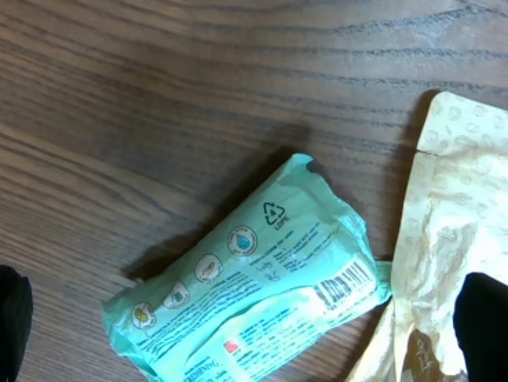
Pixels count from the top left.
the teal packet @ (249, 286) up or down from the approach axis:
Down.
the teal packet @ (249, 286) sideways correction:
0.6 cm to the right.
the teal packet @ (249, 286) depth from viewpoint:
19.6 cm.
